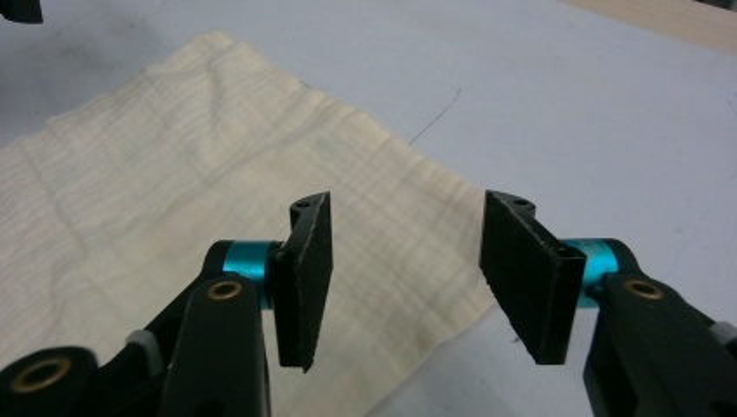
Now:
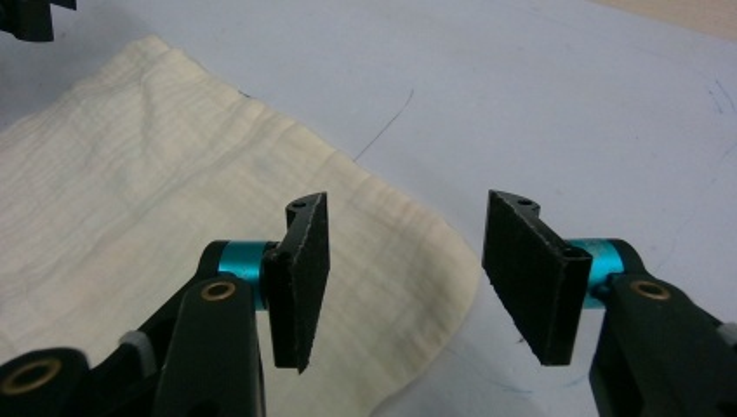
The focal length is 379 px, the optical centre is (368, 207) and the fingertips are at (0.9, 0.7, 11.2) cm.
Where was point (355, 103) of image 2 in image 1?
[408, 96]
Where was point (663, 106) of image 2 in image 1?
[685, 113]
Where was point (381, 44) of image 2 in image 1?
[430, 47]
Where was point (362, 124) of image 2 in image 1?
[415, 114]
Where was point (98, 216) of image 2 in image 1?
[171, 182]
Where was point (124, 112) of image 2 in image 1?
[194, 93]
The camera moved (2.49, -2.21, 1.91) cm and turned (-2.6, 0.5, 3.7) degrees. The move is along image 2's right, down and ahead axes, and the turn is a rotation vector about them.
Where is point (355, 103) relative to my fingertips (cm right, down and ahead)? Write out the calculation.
Match in image 1: (408, 96)
Lens distortion: small
Without the rotation = (408, 96) rotated by (2.6, -0.5, -3.7) degrees = (397, 75)
Disparity in x = 397 − 355 = 42 px
Pixels from centre = 397 − 368 = 29 px
Depth = (focal length × move right − pixels from centre × move ahead) / disparity = (379 × 2.49 − 29 × 1.91) / 42 = (943.71 − 55.39) / 42 = 888.32 / 42 = 21.2 cm
Right of the camera = (x − centre x) × depth / focal length = (355 − 368) × 21.2 / 379 = -0.7 cm
Down from the camera = (y − centre y) × depth / focal length = (103 − 207) × 21.2 / 379 = -5.8 cm
From the fingertips = (right, down, depth) − fingertips = (-0.7, -5.8, 21.2) − (0.9, 0.7, 11.2) = (-1.6, -6.5, 10.0) cm
Would the fingertips close on that exact spot? no
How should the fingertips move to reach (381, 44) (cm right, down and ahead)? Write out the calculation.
Match in image 1: (430, 47)
Lens distortion: small
Without the rotation = (430, 47) rotated by (2.6, -0.5, -3.7) degrees = (417, 23)
Disparity in x = 417 − 381 = 36 px
Pixels from centre = 417 − 368 = 49 px
Depth = (focal length × move right − pixels from centre × move ahead) / disparity = (379 × 2.49 − 49 × 1.91) / 36 = (943.71 − 93.59) / 36 = 850.12 / 36 = 23.6 cm
Right of the camera ≈ 0.8 cm
Down from the camera ≈ -10.3 cm
From the fingertips = (right, down, depth) − fingertips = (0.8, -10.3, 23.6) − (0.9, 0.7, 11.2) = (-0.1, -11.0, 12.4) cm
Would the fingertips close on that exact spot? no
